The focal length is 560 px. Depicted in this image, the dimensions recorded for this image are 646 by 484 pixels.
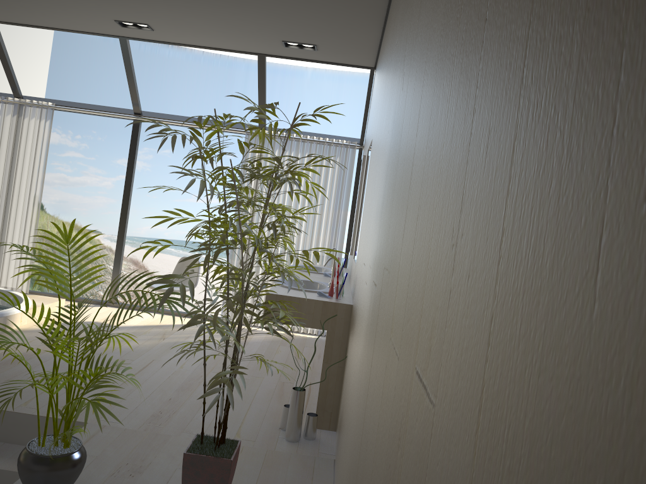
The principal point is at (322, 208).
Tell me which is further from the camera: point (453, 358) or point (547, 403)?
point (453, 358)

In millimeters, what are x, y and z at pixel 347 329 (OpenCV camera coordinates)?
(151, 737, 3386)

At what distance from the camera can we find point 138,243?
51.7 ft

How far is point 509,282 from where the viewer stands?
1.44 ft

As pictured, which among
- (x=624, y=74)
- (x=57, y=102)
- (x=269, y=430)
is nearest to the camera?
(x=624, y=74)

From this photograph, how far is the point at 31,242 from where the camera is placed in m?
6.00

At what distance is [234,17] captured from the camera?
174 inches

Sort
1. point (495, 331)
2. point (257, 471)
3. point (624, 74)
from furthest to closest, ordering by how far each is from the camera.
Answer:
1. point (257, 471)
2. point (495, 331)
3. point (624, 74)

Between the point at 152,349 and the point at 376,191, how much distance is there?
3.01 metres

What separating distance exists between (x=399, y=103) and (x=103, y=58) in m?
15.1

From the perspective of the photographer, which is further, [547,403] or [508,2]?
[508,2]

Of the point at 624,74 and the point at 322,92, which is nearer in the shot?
the point at 624,74

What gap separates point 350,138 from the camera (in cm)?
603

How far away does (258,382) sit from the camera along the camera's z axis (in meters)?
4.13

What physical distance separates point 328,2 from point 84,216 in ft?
43.0

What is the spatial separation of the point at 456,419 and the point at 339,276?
4182 millimetres

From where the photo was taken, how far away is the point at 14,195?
6.00 m

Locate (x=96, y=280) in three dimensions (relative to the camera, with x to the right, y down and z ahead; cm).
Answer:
(-624, 197, 1537)

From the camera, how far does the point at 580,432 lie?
290mm

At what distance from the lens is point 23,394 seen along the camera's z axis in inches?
130

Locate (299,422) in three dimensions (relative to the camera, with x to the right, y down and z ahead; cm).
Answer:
(-13, 121, 315)

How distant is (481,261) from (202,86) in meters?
16.4

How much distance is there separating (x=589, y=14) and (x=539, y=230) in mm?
143
